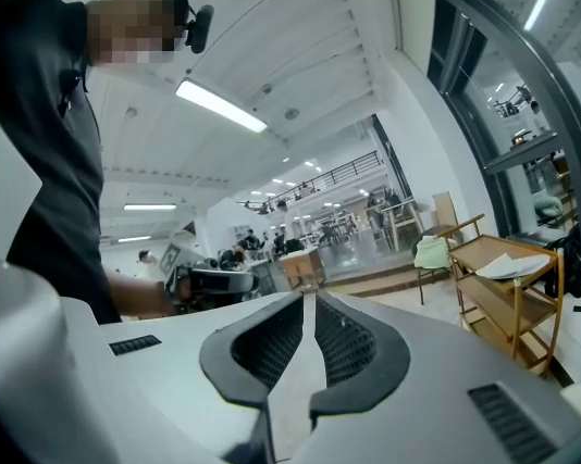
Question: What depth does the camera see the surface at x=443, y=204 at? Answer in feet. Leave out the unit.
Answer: 4.6

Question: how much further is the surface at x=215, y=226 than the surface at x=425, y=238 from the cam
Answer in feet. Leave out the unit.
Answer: 9.3

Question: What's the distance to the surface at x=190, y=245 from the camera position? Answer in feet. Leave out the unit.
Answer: 15.3

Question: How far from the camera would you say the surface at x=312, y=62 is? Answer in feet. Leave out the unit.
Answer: 4.2

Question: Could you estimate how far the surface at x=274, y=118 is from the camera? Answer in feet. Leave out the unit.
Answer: 7.2

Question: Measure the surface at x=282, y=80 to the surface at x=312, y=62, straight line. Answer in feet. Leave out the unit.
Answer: 1.4

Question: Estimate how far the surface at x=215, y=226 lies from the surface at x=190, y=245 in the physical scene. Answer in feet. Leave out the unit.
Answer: 4.0

